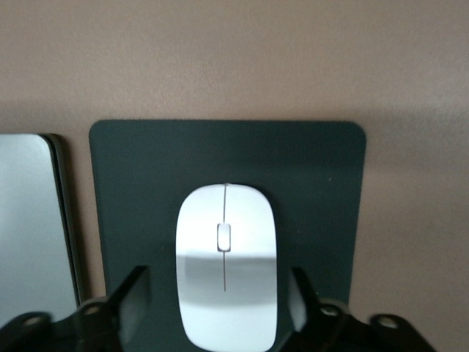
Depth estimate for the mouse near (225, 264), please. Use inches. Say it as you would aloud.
six inches

